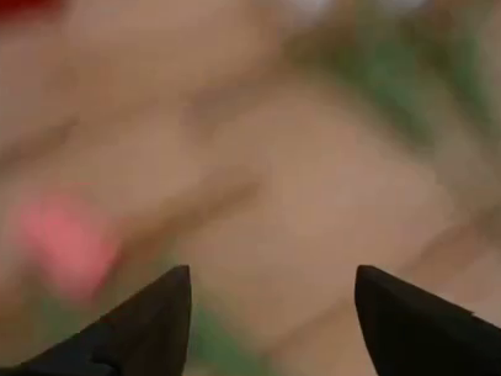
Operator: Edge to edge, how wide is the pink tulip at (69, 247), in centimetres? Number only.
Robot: 3.5
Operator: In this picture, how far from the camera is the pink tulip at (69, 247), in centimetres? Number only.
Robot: 19.5
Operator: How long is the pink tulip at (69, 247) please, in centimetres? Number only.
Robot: 5.2
